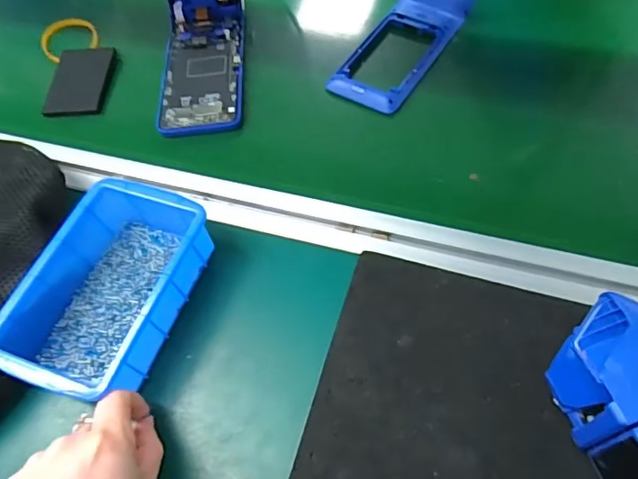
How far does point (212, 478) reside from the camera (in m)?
0.338

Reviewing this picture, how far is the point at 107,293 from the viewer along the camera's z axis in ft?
1.309

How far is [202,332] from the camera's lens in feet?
1.284

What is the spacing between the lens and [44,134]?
1.448m

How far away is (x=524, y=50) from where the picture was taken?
738 millimetres

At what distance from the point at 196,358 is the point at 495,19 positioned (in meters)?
0.666

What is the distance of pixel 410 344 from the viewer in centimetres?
35.1

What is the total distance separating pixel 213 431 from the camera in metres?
0.352

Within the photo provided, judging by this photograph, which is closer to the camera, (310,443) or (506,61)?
(310,443)

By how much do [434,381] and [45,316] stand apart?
280 millimetres

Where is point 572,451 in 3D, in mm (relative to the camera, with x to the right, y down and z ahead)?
(153, 127, 307)

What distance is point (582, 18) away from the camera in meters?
0.656

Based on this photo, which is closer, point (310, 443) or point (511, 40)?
point (310, 443)

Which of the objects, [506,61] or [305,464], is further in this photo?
[506,61]

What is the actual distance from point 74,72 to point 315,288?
0.357 m

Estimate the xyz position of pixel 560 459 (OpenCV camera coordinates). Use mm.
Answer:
(145, 132, 308)

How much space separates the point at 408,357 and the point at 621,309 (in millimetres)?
137

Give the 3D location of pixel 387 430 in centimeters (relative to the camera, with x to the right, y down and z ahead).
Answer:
(4.4, 12.0, 32.7)

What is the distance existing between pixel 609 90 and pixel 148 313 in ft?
2.115

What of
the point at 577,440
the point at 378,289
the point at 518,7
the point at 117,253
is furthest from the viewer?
the point at 518,7

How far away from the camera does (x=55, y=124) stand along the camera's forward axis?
147.4cm

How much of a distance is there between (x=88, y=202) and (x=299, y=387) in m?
0.209

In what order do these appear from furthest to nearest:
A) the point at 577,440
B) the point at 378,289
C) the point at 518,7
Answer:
the point at 518,7 > the point at 378,289 > the point at 577,440
